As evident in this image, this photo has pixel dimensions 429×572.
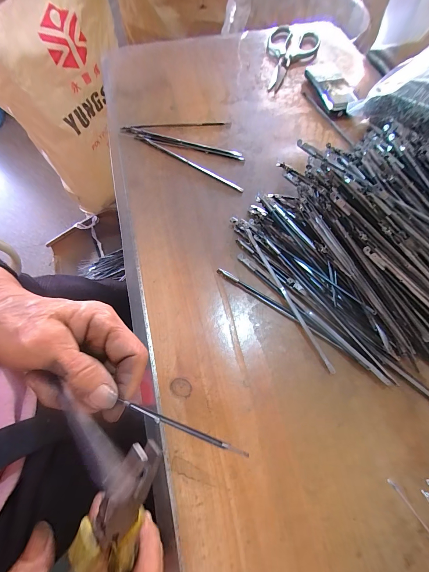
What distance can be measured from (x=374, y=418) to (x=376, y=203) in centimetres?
20.0

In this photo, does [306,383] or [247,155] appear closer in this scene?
[306,383]

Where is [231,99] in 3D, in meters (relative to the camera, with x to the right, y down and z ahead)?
(0.028, -0.312, 0.424)

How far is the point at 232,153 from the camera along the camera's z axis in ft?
1.204

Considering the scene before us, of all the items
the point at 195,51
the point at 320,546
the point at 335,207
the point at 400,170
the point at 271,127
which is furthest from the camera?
the point at 195,51

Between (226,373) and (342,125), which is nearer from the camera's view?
(226,373)

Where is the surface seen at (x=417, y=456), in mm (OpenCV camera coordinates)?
(171, 144, 206)

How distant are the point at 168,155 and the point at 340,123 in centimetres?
28.3

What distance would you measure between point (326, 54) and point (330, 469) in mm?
798

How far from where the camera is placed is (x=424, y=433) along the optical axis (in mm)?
215

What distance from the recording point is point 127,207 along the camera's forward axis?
322mm

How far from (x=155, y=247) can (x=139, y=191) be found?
91mm

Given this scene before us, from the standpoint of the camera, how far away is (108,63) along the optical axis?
0.471 metres

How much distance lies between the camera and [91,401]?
153 millimetres

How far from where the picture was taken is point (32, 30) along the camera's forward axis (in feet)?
1.888

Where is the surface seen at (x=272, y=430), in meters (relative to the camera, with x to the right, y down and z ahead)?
(0.051, 0.128, 0.215)

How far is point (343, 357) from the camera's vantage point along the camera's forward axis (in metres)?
0.245

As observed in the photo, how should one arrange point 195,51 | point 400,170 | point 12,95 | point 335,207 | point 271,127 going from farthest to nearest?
point 12,95
point 195,51
point 271,127
point 400,170
point 335,207

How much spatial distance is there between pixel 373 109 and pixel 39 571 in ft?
1.928

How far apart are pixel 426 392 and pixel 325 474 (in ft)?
0.404

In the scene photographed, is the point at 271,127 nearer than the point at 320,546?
No

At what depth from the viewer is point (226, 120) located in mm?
391

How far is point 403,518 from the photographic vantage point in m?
0.190
